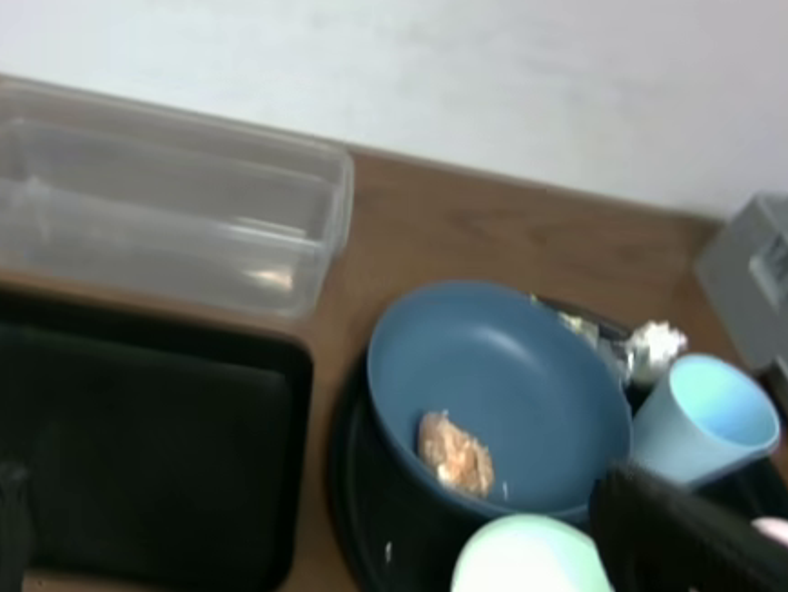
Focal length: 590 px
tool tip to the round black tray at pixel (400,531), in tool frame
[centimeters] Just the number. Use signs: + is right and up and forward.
5.4, -25.0, 21.0

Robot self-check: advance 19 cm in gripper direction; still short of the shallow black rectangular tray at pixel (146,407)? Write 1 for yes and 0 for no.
1

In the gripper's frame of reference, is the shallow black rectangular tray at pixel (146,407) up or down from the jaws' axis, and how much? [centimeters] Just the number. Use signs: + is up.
-19.5

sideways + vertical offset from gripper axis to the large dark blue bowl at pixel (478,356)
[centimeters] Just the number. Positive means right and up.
13.5, -20.5

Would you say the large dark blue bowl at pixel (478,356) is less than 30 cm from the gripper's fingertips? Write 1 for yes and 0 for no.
0

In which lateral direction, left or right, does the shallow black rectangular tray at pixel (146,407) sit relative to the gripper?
left

